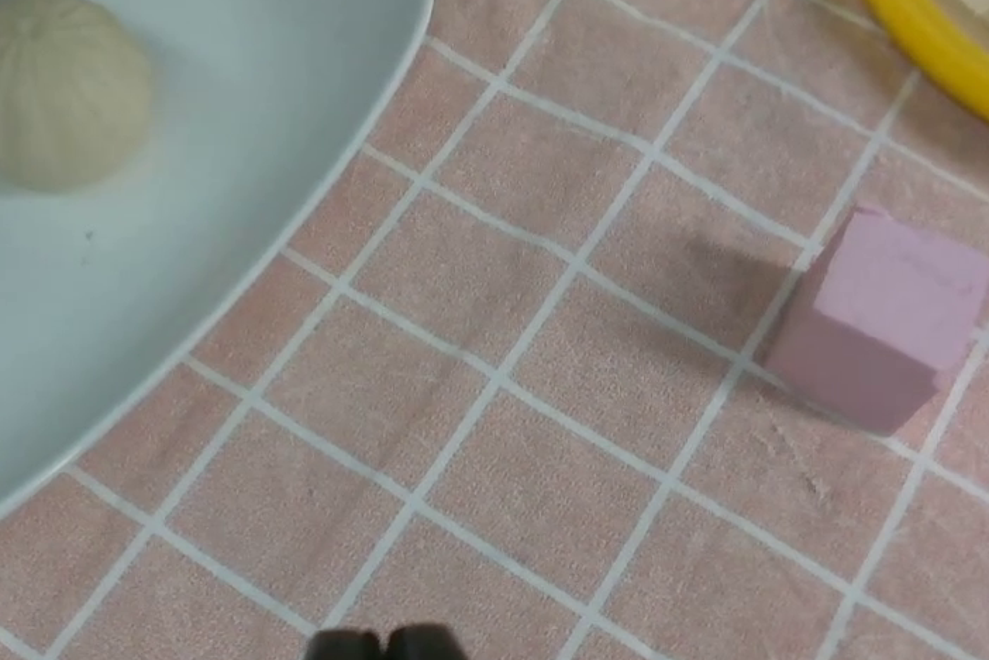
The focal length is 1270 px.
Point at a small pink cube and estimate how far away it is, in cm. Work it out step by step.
Position in the image: (878, 330)
Edges: (840, 415), (922, 229)
Span in pixels = √((922 - 840)² + (415 - 229)²) = 203 px
Real span ≈ 4.8 cm
Distance from the camera = focal length · real span / span in pixels = 1270 · 4.8 / 203 = 30.0 cm
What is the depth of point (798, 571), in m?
0.302
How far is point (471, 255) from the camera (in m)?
0.339
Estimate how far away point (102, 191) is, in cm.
34.0
